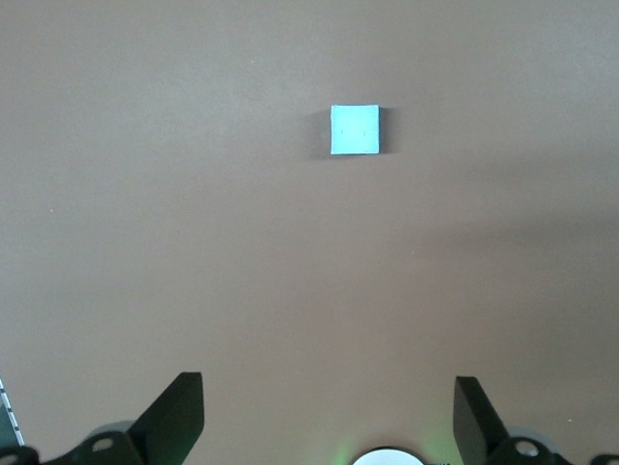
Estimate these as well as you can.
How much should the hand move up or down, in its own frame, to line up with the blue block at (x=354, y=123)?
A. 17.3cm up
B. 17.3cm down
A
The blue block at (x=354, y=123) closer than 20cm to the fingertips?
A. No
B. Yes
A
